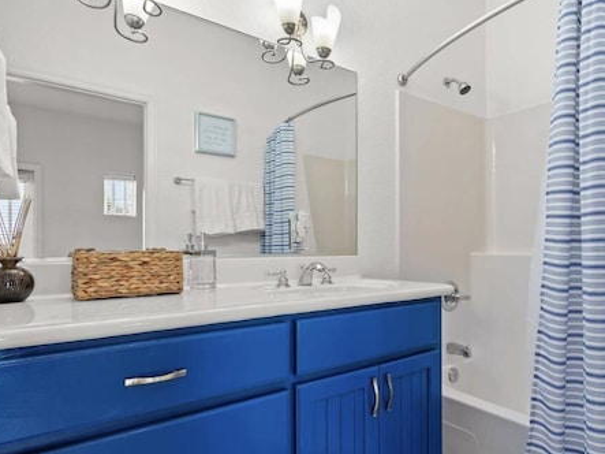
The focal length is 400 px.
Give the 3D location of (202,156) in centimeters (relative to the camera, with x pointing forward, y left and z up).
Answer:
(150, 35, 25)

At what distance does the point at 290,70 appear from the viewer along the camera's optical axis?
1702 mm

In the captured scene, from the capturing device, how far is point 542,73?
6.59 feet

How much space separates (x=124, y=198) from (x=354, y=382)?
92 centimetres

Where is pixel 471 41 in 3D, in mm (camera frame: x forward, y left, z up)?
(2271, -1001, 1085)

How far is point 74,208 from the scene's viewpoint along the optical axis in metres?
1.30

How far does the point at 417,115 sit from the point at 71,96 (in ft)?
4.83

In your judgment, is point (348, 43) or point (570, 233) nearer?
point (570, 233)

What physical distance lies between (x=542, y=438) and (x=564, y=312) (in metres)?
0.41

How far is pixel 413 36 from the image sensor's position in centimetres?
207

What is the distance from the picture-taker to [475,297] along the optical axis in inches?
84.2

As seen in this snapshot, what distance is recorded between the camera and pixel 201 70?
59.7 inches

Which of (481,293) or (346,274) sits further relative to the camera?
(481,293)

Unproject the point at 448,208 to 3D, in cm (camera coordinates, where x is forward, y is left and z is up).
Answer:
(210, -81, 10)

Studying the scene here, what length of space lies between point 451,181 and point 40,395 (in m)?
1.96

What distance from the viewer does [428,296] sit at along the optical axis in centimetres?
132

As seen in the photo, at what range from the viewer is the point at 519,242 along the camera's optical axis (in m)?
2.06

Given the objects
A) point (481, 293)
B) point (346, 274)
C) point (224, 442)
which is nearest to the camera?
point (224, 442)

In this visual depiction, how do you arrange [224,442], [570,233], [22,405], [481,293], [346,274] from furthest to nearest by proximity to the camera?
[481,293]
[346,274]
[570,233]
[224,442]
[22,405]

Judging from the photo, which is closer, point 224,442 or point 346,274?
point 224,442

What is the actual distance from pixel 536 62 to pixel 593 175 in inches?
51.1

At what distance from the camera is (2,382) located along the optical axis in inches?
28.1

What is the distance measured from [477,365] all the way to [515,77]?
1.64m
